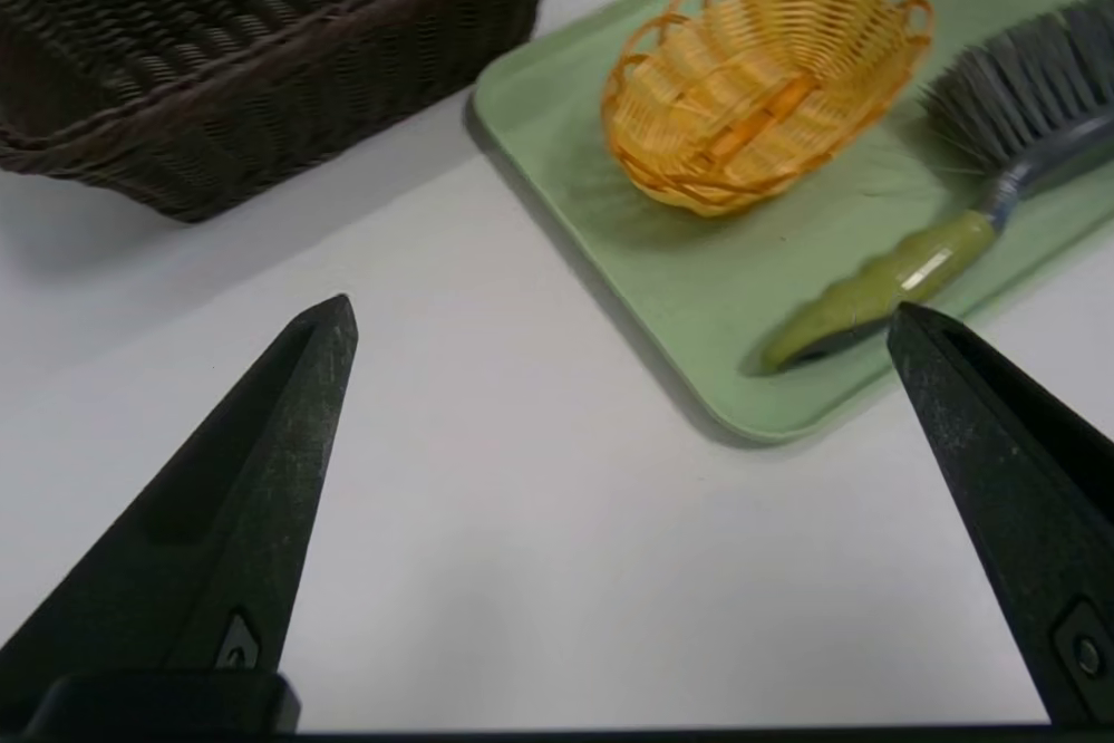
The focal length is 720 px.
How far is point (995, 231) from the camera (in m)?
0.311
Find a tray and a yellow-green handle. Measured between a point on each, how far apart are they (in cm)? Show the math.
Tray: pixel (712, 278), depth ~ 34.4 cm
Yellow-green handle: pixel (906, 276), depth ~ 30.5 cm
Difference across the image ~ 7.5 cm
Depth difference = 34.4 - 30.5 = 3.9 cm
Total distance = sqrt(difference across the image**2 + depth difference**2) = sqrt(7.5**2 + 3.9**2) = 8.5 cm
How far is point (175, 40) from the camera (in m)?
0.434
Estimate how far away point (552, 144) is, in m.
0.388
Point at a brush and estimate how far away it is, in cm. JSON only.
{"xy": [1098, 75], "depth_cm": 32.5}
